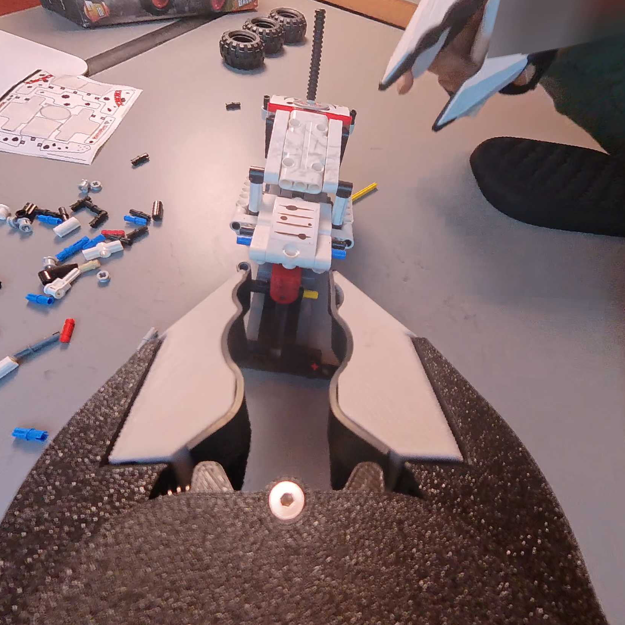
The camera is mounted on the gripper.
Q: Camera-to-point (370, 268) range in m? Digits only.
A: 0.245
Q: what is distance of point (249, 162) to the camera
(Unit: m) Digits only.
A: 0.286
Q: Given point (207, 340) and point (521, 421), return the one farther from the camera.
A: point (521, 421)
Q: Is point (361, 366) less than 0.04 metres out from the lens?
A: no
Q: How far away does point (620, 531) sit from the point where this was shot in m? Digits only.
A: 0.178
